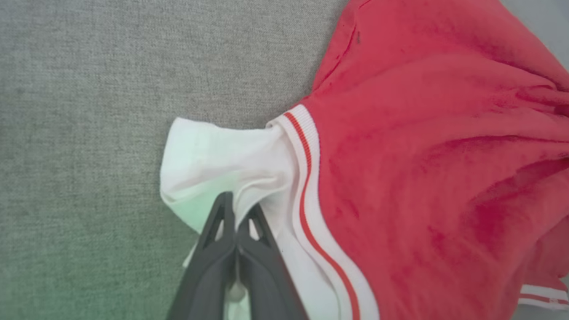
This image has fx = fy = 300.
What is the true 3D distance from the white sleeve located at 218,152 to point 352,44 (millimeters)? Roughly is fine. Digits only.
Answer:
103
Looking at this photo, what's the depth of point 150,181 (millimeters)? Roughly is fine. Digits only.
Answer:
116
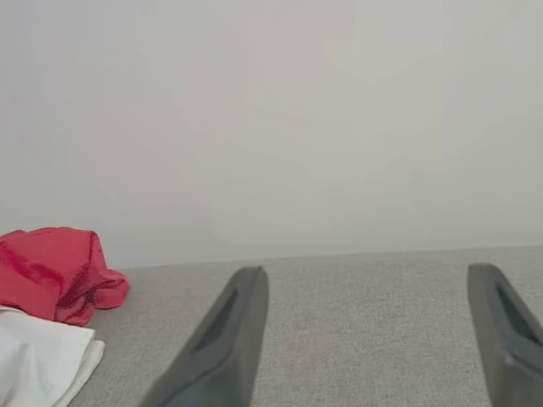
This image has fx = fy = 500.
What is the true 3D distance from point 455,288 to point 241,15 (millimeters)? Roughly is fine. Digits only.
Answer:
377
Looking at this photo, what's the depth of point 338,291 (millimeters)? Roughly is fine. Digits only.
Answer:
405
